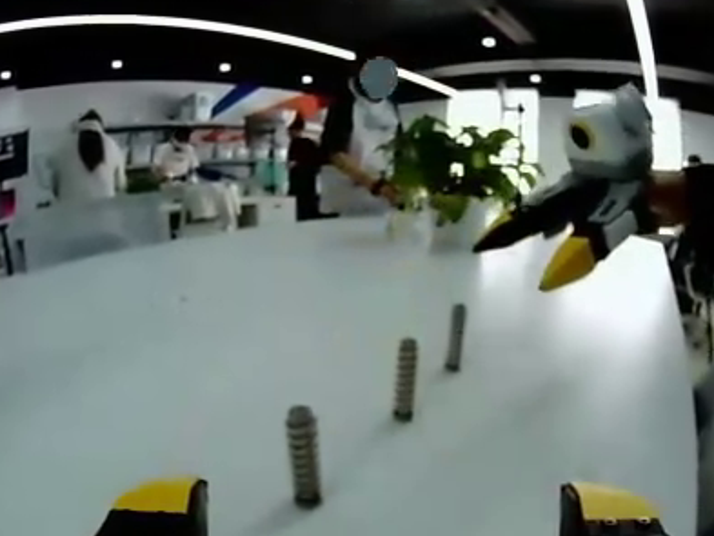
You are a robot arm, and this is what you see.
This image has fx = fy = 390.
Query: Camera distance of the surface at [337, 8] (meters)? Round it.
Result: About 3.4 m.
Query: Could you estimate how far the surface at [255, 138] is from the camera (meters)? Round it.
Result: About 4.1 m.
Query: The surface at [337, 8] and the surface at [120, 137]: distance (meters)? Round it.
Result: About 2.8 m.
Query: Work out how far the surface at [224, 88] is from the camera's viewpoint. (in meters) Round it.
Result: About 4.6 m.
